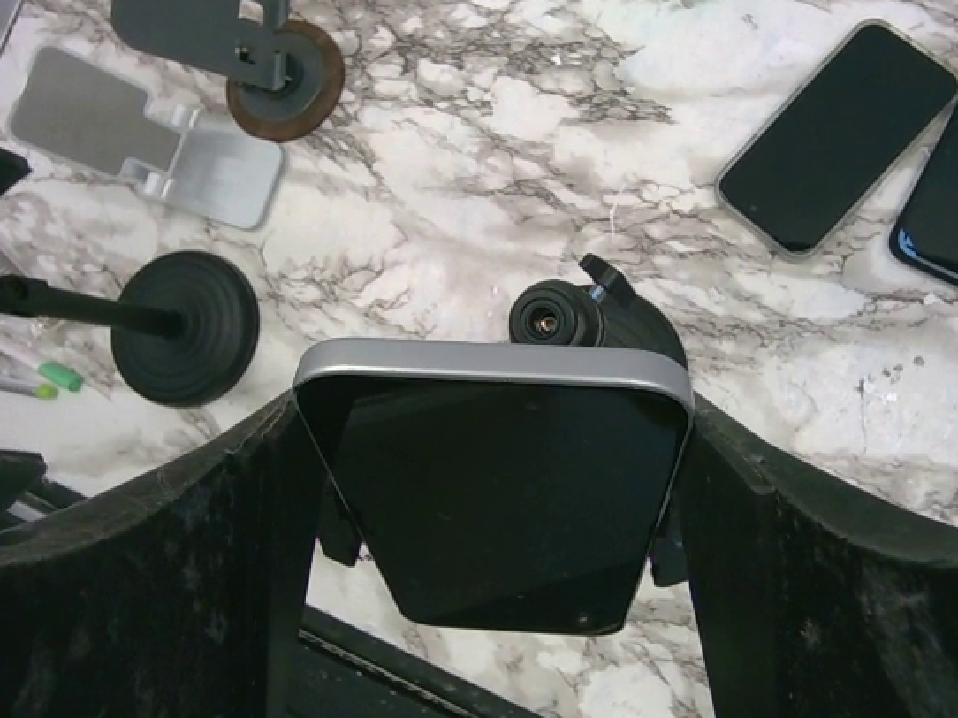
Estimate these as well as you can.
In terms of the image's left and right, which way does the phone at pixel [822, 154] go to reach the separate stand at pixel [182, 11]?
=> Left
If someone slid the phone over to the separate stand at pixel [182, 11], would it travel up or down in the frame?
=> Up
Based on the photo, is the phone too wide to grip with fingers that open to 100 mm? (yes/no)
=> No
